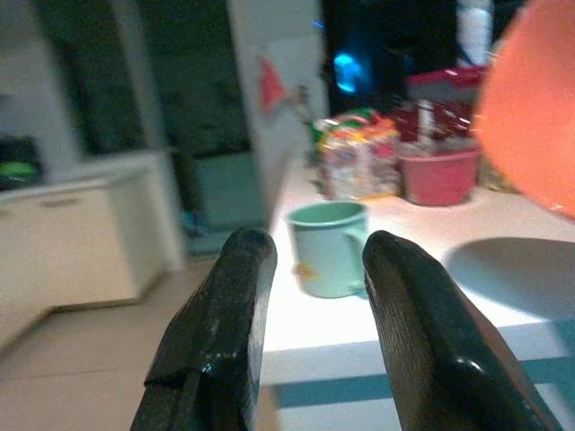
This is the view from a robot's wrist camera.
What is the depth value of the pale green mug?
It's about 33.2 cm away.
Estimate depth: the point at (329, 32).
83.7 cm from the camera.
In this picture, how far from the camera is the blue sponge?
I can't spot any blue sponge.
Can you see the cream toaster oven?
No
